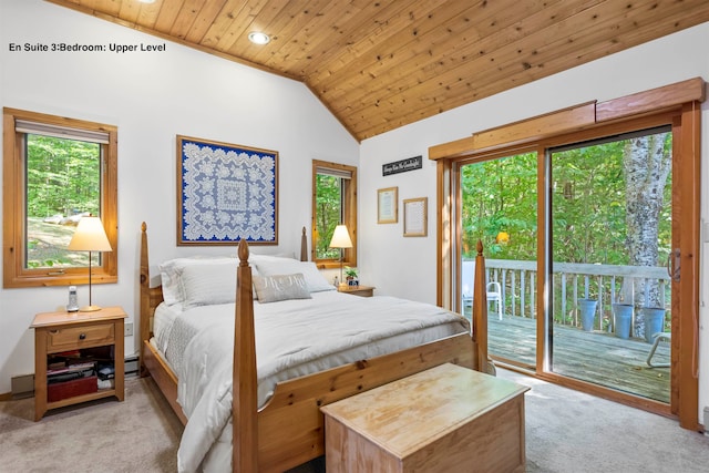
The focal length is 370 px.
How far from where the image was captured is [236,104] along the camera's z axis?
372 centimetres

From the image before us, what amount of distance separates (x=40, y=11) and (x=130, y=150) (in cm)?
113

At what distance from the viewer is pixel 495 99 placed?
3.28 meters

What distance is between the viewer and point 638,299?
8.81 feet

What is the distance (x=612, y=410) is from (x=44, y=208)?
4.41 metres

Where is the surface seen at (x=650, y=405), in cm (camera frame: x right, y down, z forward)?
(201, 115, 251)

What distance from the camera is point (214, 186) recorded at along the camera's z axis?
353 centimetres

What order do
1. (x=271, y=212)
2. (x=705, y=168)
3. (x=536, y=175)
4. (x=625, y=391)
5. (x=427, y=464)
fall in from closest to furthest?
1. (x=427, y=464)
2. (x=705, y=168)
3. (x=625, y=391)
4. (x=536, y=175)
5. (x=271, y=212)

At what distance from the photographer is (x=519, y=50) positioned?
111 inches

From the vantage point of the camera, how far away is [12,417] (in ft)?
7.79

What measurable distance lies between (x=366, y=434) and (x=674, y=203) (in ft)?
8.12

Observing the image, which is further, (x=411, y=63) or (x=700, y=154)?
(x=411, y=63)

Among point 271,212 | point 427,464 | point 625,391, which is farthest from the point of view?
point 271,212

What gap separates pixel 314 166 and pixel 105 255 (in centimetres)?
222

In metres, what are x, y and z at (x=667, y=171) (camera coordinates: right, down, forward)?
(2.11, -0.44, 2.49)

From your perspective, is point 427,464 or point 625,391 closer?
point 427,464

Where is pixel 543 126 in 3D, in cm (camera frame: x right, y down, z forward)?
(149, -87, 292)

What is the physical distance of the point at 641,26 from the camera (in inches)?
92.8

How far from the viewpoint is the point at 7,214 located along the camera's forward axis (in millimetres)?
2646

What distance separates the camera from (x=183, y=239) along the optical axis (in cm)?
338

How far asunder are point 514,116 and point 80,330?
144 inches

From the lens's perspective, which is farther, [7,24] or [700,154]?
[7,24]

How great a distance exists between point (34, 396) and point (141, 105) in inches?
92.2
